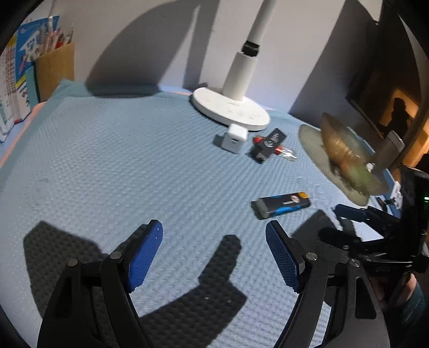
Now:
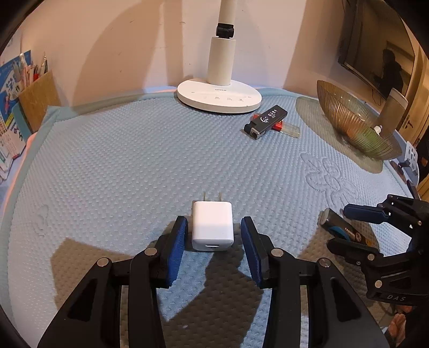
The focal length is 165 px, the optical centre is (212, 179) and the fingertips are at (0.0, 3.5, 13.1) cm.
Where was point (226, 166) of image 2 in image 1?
[233, 177]
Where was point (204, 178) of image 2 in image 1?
[212, 184]
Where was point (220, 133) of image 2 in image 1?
[229, 147]
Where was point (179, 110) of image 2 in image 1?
[192, 115]
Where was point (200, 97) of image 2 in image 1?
[214, 107]
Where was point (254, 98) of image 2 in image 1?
[262, 118]
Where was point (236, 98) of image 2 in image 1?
[247, 115]
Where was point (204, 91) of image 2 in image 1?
[218, 102]
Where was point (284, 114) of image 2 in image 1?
[283, 137]
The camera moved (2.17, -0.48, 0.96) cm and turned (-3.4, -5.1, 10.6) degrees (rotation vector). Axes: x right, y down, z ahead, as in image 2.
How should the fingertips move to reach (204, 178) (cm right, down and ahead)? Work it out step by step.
Same point in image 1: (212, 184)
Lens distortion: small
Without the rotation = (212, 184) rotated by (3.4, 5.1, -10.6) degrees = (227, 173)
Disparity in x = 227 - 204 = 23 px
Pixels from centre = 227 - 212 = 15 px
Depth = (focal length × move right - pixels from centre × move ahead) / disparity = (165 × 2.17 - 15 × 0.96) / 23 = (358.05 - 14.4) / 23 = 343.65 / 23 = 14.9 cm
Right of the camera = (x - centre x) × depth / focal length = (204 - 212) × 14.9 / 165 = -0.7 cm
Down from the camera = (y - centre y) × depth / focal length = (178 - 179) × 14.9 / 165 = -0.1 cm
From the fingertips = (right, down, depth) - fingertips = (-0.7, -0.1, 14.9) - (0.0, 3.5, 13.1) = (-0.7, -3.6, 1.8) cm
Between the fingers? no
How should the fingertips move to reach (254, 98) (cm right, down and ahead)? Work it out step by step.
Same point in image 1: (262, 118)
Lens distortion: significant, but it mostly cancels in the depth
Without the rotation = (262, 118) rotated by (3.4, 5.1, -10.6) degrees = (266, 95)
Disparity in x = 266 - 254 = 12 px
Pixels from centre = 266 - 212 = 54 px
Depth = (focal length × move right - pixels from centre × move ahead) / disparity = (165 × 2.17 - 54 × 0.96) / 12 = (358.05 - 51.84) / 12 = 306.21 / 12 = 25.5 cm
Right of the camera ≈ 7.1 cm
Down from the camera ≈ -14.0 cm
From the fingertips = (right, down, depth) - fingertips = (7.1, -14.0, 25.5) - (0.0, 3.5, 13.1) = (7.1, -17.5, 12.4) cm
Between the fingers? no
